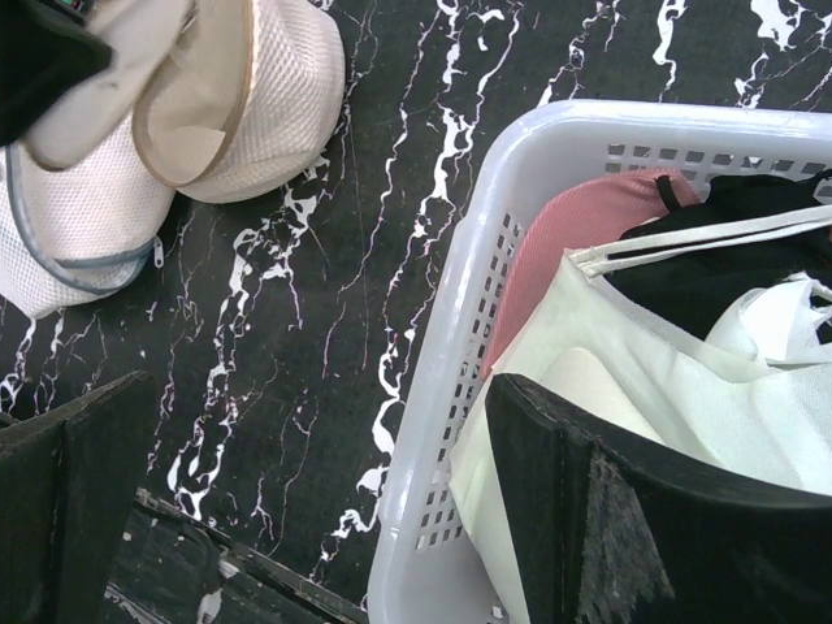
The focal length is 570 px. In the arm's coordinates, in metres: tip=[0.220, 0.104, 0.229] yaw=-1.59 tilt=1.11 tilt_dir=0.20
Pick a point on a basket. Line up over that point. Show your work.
Basket: at (579, 139)
Going straight down, the gripper lands at: (427, 398)
Error right in the image ~ 0.071 m
Error up in the image ~ 0.111 m
Image right, in the arm's axes = (cos(yaw), sin(yaw)) = (cos(-1.59), sin(-1.59)) = (-0.019, -1.000)
Image up, in the arm's axes = (-sin(yaw), cos(yaw)) = (1.000, -0.019)
Move = error right * image right + error up * image up = 0.071 * (-0.019, -1.000) + 0.111 * (1.000, -0.019) = (0.110, -0.073) m
Goal = tip + move = (0.220, 0.104) + (0.110, -0.073) = (0.330, 0.031) m
Length of the move = sqrt(0.110**2 + (-0.073)**2) = 0.132 m
Lined up to begin with (within 0.02 m)? 0.132 >= 0.02, so no
